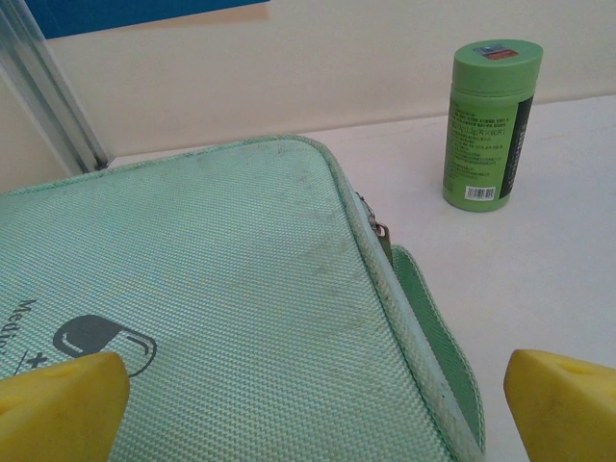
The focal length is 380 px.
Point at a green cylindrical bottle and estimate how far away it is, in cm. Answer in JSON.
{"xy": [491, 126], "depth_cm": 23.6}
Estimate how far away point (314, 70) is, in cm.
41.5
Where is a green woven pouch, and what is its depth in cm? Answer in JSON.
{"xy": [213, 308], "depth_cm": 13.4}
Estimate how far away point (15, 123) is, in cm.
39.1
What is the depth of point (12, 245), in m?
0.17
